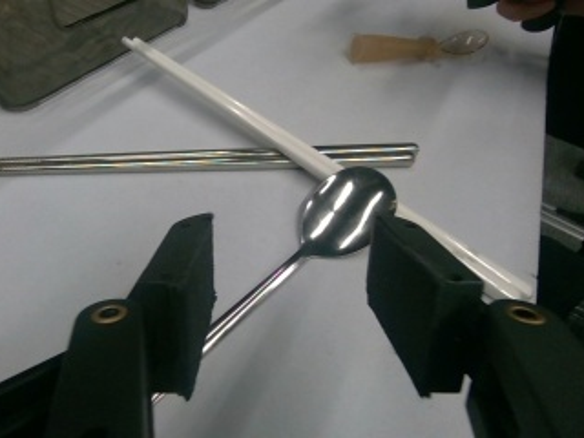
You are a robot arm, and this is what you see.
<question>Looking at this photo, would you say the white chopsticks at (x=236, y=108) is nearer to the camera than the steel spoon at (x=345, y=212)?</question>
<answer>No.</answer>
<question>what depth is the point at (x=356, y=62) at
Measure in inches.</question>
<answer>Approximately 11.8 inches.</answer>
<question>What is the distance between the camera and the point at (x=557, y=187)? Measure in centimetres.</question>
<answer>It's roughly 143.8 centimetres from the lens.</answer>
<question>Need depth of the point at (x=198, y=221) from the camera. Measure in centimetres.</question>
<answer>Roughly 9.5 centimetres from the viewpoint.</answer>
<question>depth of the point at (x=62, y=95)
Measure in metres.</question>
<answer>The camera is 0.205 metres from the point at (x=62, y=95).</answer>
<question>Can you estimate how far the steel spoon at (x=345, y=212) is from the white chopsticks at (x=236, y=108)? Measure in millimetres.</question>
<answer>They're about 87 millimetres apart.</answer>
